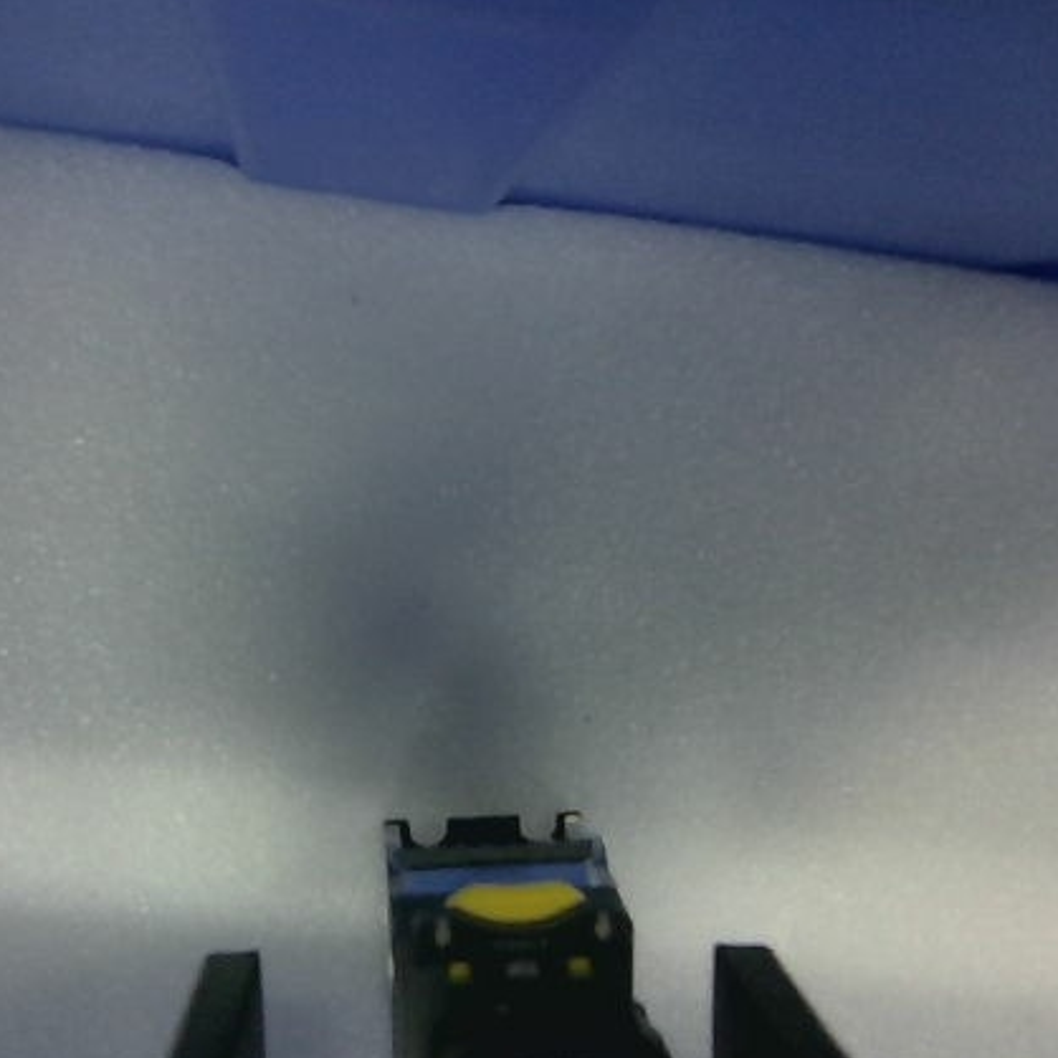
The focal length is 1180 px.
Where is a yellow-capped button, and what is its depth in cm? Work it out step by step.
Location: (540, 902)
Endpoints: (449, 906), (583, 901)
Apparent size = sqrt((583 - 449)**2 + (906 - 901)**2) = 134 px
True size ~ 1.5 cm
Distance = focal length * true size / apparent size = 1180 * 1.5 / 134 = 13.2 cm
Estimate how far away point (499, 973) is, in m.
0.13
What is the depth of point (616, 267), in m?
0.16
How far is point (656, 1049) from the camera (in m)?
0.12
